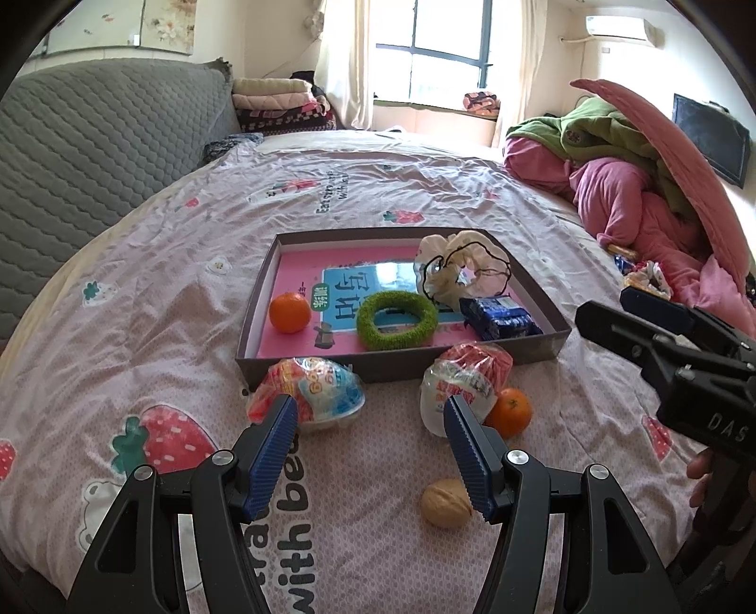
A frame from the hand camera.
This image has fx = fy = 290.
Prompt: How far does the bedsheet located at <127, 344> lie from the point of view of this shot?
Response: ~24.5 cm.

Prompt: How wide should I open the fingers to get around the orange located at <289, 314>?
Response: ~3.9 cm.

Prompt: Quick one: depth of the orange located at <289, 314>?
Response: ~25.8 cm.

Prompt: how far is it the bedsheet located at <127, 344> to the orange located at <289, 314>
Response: ~20.8 cm.

